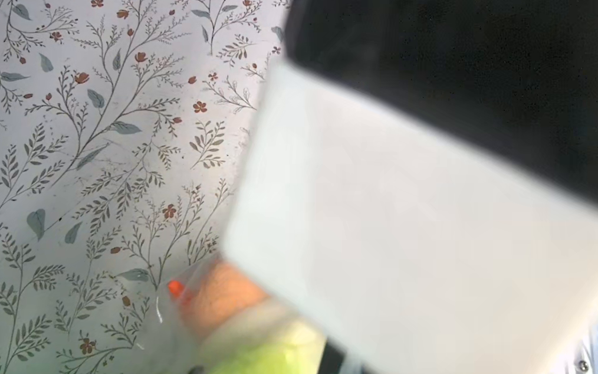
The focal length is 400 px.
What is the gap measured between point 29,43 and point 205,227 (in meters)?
0.33

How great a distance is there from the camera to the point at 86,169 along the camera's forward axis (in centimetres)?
43.4

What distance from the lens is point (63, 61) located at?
48.0 centimetres

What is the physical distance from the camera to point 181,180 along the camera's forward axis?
0.44m

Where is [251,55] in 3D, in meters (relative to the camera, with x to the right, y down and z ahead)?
(-0.064, -0.165, 0.518)

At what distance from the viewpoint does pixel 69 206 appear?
16.44 inches

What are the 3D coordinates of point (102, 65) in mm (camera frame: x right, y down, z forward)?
(-248, -144, 484)

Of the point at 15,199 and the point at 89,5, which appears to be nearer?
the point at 15,199

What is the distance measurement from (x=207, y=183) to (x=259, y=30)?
221mm

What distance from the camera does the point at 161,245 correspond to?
1.364 ft

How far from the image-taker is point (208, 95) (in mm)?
487

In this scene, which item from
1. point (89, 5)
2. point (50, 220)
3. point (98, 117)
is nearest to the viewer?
point (50, 220)

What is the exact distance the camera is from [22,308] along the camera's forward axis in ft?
1.24

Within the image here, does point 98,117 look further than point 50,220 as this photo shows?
Yes

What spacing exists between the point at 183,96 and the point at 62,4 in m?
0.22

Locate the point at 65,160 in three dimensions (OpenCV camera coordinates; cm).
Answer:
(-26.3, -2.9, 43.5)

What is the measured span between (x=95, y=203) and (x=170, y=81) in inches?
6.56

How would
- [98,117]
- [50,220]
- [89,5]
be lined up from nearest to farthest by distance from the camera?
[50,220], [98,117], [89,5]

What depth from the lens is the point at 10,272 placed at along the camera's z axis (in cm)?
38.8

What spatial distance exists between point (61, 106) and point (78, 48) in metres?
0.08

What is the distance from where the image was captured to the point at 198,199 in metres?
0.44

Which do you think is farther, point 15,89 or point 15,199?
point 15,89
